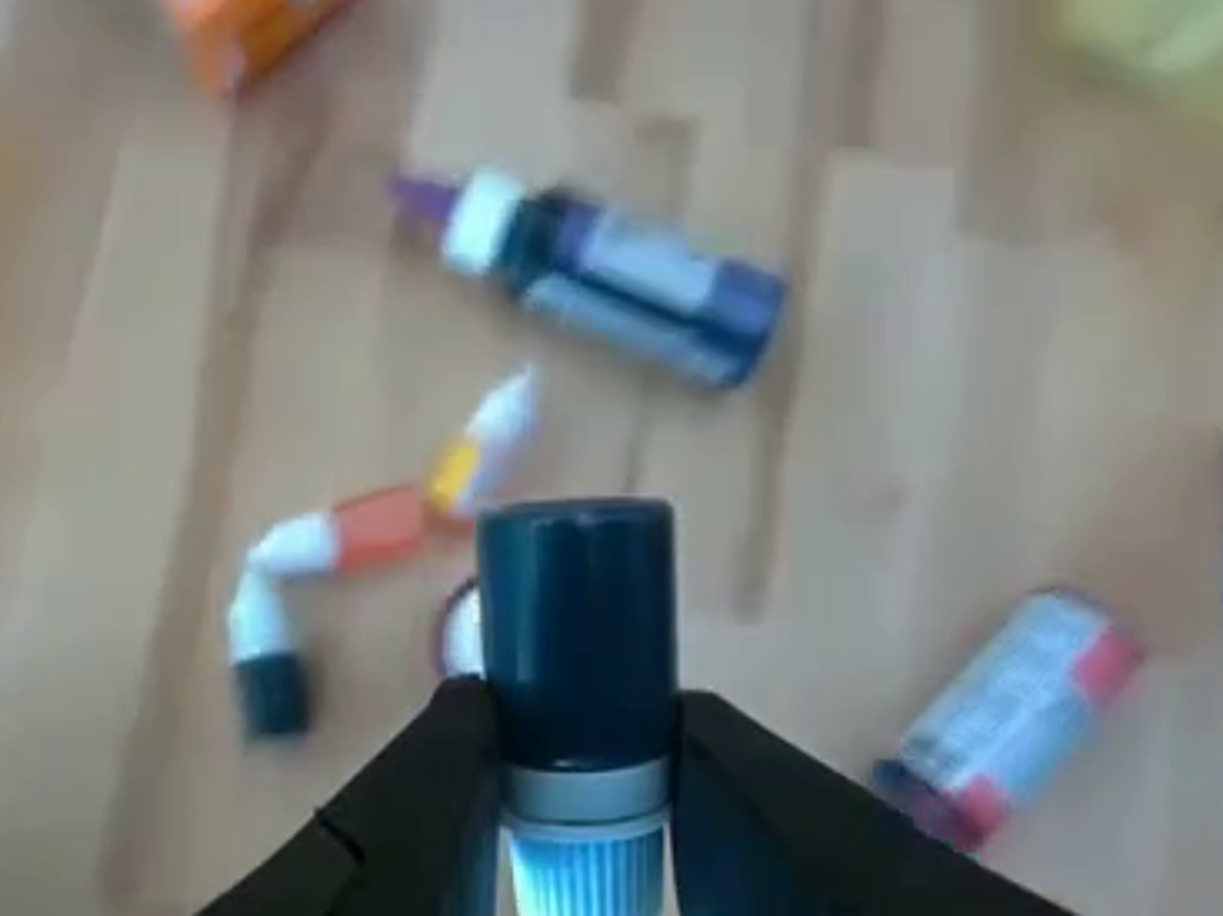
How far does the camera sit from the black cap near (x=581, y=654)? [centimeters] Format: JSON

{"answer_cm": 9.5}

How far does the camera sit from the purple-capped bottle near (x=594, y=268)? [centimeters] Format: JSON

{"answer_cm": 30.1}

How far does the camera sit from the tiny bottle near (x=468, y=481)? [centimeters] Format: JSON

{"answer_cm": 30.7}

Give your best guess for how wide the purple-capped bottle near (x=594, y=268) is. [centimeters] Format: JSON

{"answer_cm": 3.4}

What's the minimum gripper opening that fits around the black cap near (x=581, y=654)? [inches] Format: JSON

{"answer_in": 0.7}

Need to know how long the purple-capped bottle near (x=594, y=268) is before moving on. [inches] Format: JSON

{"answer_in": 4.7}

